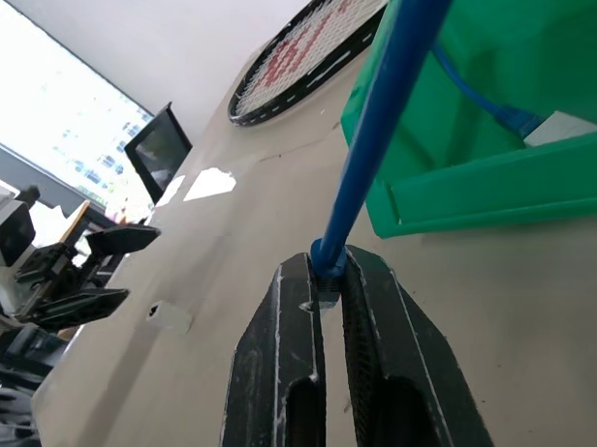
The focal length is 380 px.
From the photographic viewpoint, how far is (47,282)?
0.317 m

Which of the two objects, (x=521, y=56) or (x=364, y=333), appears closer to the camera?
(x=364, y=333)

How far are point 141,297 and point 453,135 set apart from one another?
0.404 m

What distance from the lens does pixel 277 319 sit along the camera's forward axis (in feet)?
0.222

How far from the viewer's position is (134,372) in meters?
0.362

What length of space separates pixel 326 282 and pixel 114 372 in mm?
395

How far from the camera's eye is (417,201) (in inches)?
6.58

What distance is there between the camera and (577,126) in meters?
0.153

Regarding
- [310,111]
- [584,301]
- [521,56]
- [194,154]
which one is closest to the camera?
[584,301]

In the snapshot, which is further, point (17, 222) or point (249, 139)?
point (249, 139)

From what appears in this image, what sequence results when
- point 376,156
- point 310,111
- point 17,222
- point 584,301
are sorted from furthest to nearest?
point 310,111, point 17,222, point 584,301, point 376,156

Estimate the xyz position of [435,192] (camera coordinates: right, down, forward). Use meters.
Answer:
(0.057, -0.013, 0.160)

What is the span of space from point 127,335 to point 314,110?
1.069ft

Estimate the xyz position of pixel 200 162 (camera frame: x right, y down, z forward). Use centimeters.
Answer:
(-16.0, -10.0, 61.6)

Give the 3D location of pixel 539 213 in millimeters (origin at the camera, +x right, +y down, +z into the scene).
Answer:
(86, -4, 138)

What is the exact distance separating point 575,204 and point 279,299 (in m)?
0.115

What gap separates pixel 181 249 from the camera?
45.8 centimetres

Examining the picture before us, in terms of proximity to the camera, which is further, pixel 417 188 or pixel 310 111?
pixel 310 111

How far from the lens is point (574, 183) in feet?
0.422

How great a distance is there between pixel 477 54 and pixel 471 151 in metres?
0.079

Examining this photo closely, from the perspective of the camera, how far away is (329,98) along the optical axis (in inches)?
15.74

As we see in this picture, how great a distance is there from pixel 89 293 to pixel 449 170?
29.9 cm

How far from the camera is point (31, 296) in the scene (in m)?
0.310
